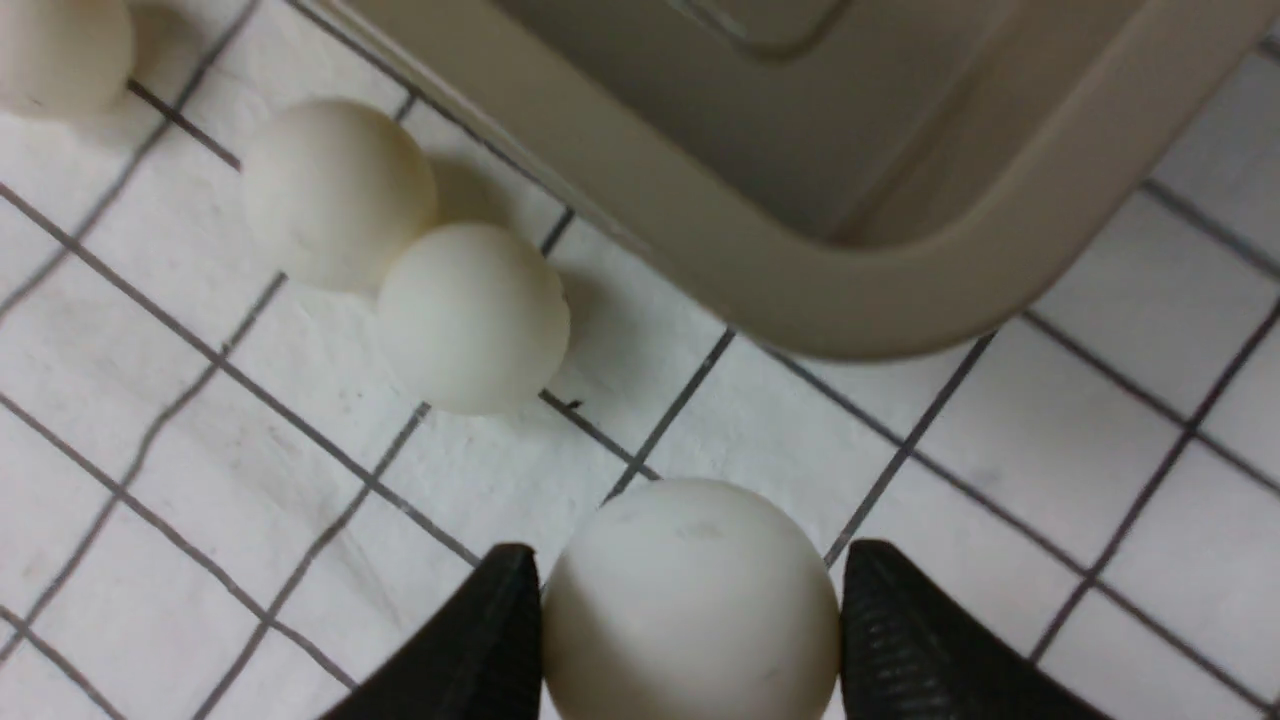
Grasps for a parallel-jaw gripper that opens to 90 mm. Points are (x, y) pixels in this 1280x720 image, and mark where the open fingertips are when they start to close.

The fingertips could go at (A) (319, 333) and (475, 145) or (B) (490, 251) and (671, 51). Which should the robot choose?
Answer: A

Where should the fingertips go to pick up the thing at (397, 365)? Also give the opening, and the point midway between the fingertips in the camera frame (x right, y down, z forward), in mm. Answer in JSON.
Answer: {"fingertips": [[343, 370], [525, 174]], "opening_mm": 57, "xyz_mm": [-48, -22, 192]}

